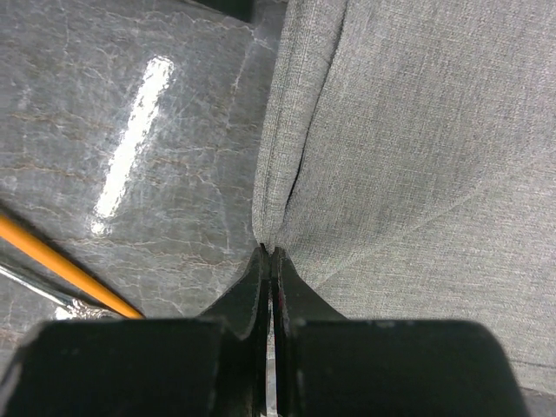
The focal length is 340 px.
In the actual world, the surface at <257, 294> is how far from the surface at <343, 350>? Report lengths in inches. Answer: As the crow flies, the surface at <257, 294> to the surface at <343, 350> is 2.5 inches.
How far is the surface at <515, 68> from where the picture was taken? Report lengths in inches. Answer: Looking through the camera, the surface at <515, 68> is about 5.7 inches away.
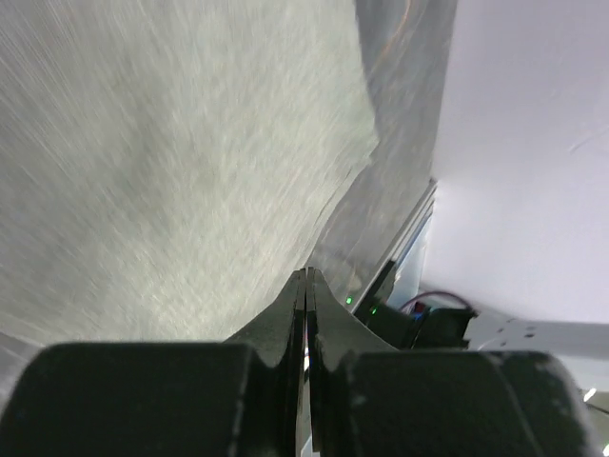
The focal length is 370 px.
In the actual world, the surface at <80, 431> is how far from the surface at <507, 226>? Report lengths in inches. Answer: As the crow flies, the surface at <80, 431> to the surface at <507, 226> is 28.5 inches.
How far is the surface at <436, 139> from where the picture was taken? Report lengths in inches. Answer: Looking through the camera, the surface at <436, 139> is about 24.4 inches away.
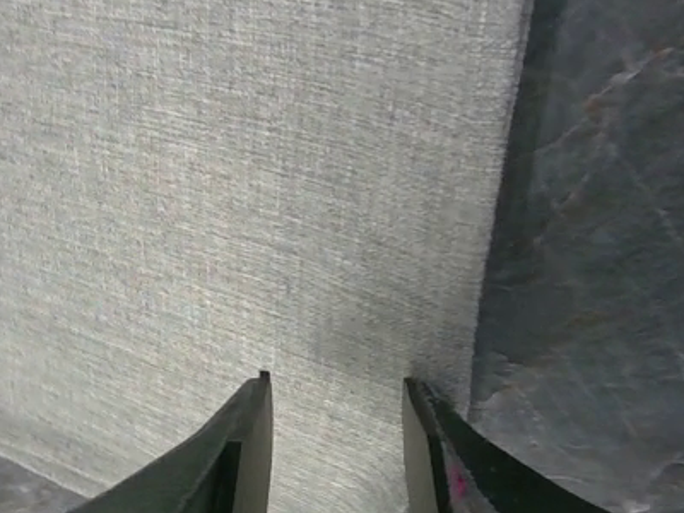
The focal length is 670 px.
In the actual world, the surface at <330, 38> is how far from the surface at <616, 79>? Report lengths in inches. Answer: As the crow flies, the surface at <330, 38> to the surface at <616, 79> is 2.1 inches.
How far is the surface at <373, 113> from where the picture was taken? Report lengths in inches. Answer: Looking through the camera, the surface at <373, 113> is about 5.3 inches away.
